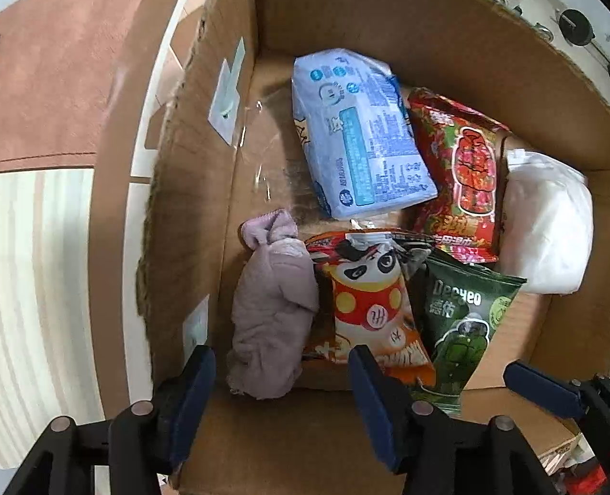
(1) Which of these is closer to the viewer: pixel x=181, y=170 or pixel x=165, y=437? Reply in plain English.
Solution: Going with pixel x=165, y=437.
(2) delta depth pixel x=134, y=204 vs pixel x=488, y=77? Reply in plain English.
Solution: Just about 4.1 cm.
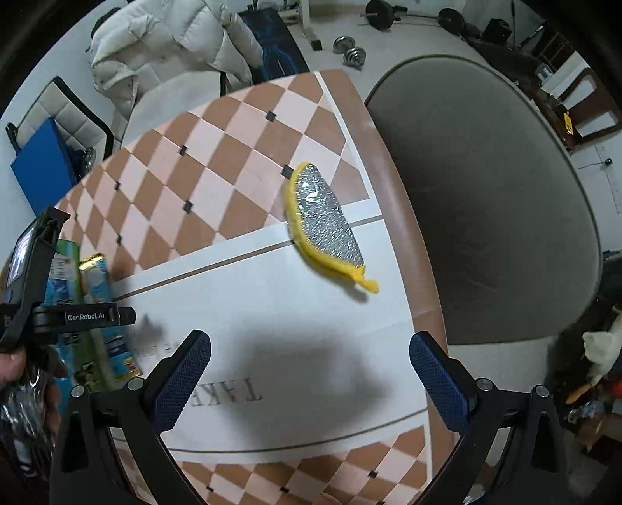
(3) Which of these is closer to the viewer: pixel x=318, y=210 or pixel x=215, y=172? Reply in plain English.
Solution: Going with pixel x=318, y=210.
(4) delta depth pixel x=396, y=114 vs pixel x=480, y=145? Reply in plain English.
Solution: Just about 5.1 cm.
